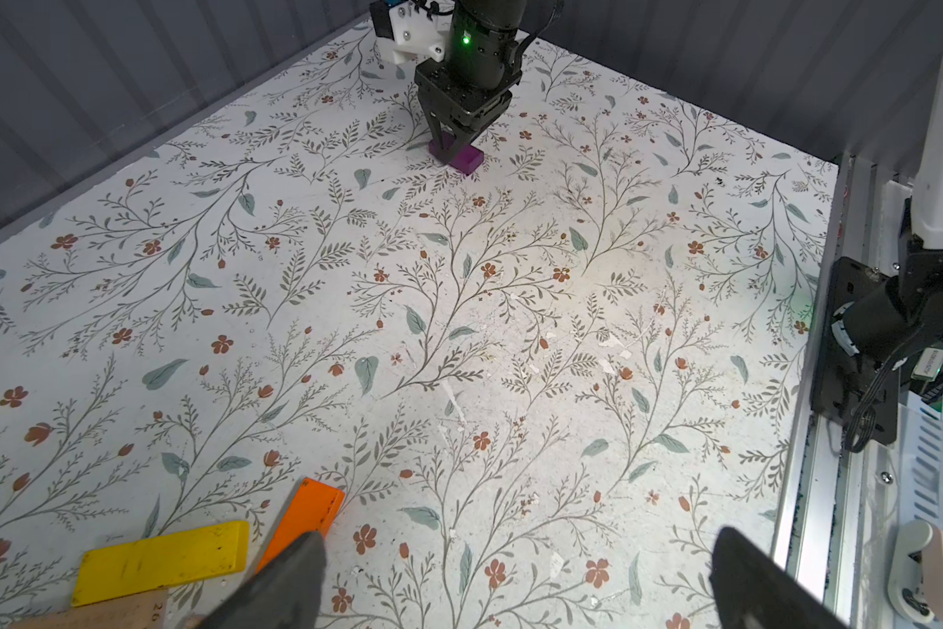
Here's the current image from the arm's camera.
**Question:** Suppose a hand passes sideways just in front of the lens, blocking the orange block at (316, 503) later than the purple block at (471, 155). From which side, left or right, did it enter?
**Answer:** right

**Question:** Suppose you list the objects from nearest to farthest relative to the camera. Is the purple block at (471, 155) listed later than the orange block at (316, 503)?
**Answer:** yes

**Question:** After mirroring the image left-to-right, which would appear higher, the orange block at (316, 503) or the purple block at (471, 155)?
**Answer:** the purple block

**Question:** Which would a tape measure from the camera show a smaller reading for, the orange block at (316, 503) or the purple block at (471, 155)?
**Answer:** the orange block

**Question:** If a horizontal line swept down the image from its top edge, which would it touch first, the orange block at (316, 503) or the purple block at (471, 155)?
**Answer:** the purple block

